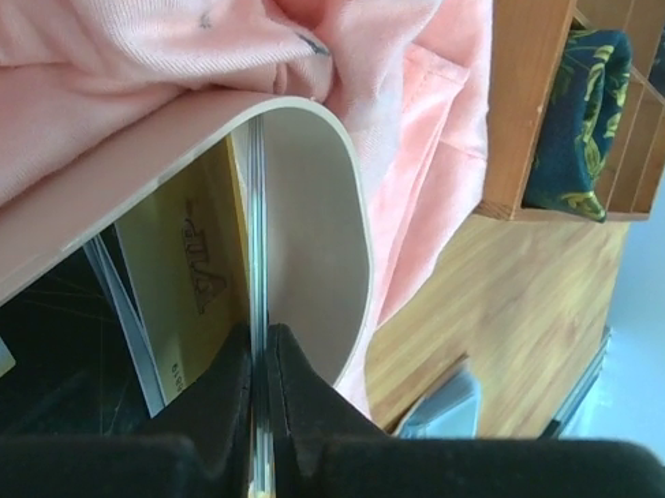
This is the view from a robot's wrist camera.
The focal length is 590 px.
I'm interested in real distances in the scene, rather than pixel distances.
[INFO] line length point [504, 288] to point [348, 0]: 0.33 m
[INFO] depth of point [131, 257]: 0.13 m
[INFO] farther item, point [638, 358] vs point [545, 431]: Point [638, 358]
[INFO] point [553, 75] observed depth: 0.25 m
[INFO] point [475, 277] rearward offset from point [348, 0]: 0.25 m
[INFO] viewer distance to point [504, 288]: 0.44 m
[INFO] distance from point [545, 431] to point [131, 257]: 0.69 m
